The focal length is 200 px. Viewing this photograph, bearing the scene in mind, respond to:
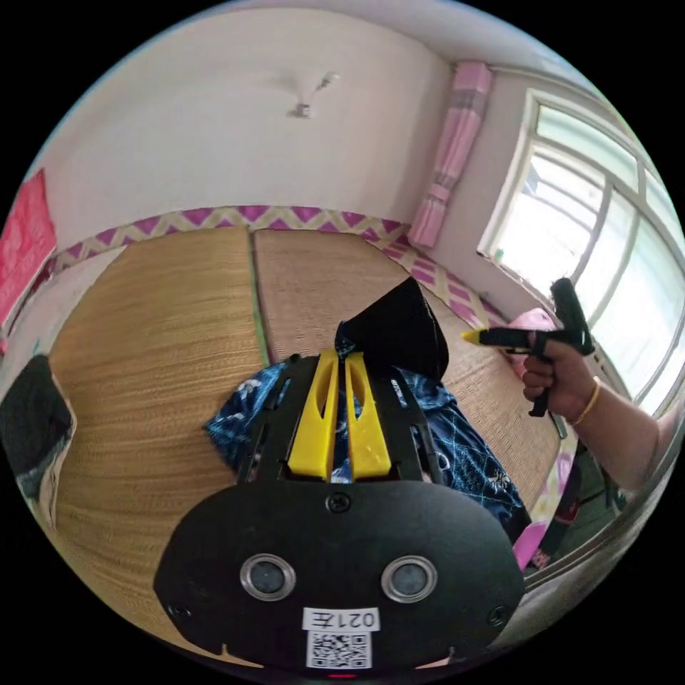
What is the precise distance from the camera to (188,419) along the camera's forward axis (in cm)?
30.3

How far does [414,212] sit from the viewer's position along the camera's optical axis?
1565 mm

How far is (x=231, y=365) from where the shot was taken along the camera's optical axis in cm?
42.1

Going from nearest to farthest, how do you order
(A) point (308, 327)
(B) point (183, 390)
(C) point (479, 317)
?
(B) point (183, 390)
(A) point (308, 327)
(C) point (479, 317)

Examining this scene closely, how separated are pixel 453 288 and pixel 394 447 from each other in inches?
53.93

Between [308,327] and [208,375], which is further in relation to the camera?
[308,327]

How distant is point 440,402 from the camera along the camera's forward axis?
0.45 m

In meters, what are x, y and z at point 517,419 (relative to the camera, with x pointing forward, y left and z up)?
(0.502, -0.580, -0.237)

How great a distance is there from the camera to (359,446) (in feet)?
0.23

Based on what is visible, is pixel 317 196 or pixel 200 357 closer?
pixel 200 357

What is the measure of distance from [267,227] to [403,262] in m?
1.00

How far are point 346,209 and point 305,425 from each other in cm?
171.3

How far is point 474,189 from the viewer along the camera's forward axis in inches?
40.98

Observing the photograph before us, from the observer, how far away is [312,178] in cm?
109.6

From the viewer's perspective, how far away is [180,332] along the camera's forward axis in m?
0.45

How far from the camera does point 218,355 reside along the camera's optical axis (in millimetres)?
433

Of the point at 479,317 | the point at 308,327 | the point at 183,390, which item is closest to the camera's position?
the point at 183,390

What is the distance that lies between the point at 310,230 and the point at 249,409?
4.699 feet

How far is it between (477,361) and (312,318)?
2.011 ft

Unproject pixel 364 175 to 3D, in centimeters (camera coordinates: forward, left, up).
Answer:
(119.1, -15.6, 130.4)

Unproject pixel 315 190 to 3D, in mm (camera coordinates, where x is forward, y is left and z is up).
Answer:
(1172, 204, 1128)

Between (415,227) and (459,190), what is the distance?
49.7 centimetres

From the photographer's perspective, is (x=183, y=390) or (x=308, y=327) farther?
(x=308, y=327)
